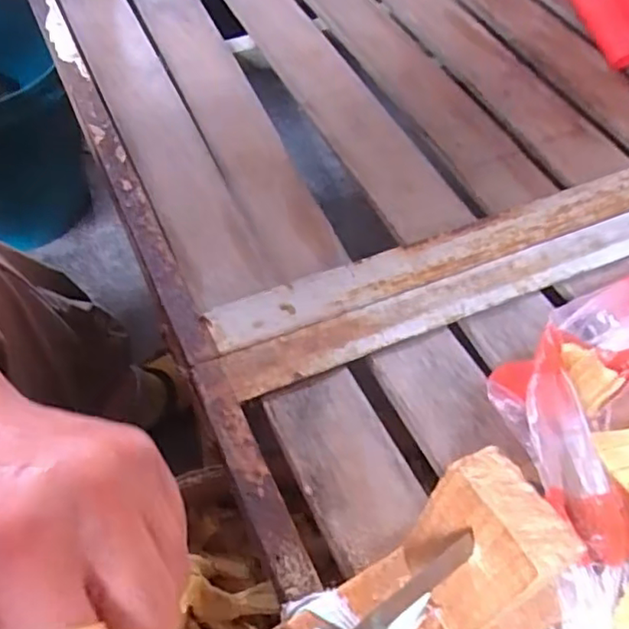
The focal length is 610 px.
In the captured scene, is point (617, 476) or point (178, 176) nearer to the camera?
point (617, 476)

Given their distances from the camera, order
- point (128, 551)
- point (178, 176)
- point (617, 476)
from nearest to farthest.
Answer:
point (128, 551)
point (617, 476)
point (178, 176)

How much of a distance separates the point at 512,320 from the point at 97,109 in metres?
0.353

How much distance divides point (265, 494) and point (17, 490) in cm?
19.2

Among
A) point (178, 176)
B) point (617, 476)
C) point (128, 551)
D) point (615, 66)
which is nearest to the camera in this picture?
point (128, 551)

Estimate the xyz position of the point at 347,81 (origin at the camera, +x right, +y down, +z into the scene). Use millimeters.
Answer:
(27, -207, 541)

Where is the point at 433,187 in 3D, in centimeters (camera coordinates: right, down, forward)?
(8.8, -9.9, 48.4)

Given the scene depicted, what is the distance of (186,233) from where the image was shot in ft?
1.418

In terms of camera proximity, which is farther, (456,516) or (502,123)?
(502,123)

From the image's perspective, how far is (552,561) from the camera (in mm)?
212

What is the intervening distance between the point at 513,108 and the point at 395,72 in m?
0.106

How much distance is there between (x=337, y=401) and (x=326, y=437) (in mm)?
25

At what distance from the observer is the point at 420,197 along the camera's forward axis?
1.565 feet

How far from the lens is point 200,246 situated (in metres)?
0.431

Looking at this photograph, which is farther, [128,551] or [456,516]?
[456,516]

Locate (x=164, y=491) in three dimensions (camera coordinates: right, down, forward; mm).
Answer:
(-51, 60, 205)

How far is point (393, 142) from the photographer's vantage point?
492mm

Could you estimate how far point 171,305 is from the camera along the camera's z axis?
0.394 metres

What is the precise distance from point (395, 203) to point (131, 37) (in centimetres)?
27.9

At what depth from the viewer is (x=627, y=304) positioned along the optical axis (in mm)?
415

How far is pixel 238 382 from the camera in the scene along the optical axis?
37.4 cm

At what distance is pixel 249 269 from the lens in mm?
426

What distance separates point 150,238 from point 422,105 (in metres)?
0.279
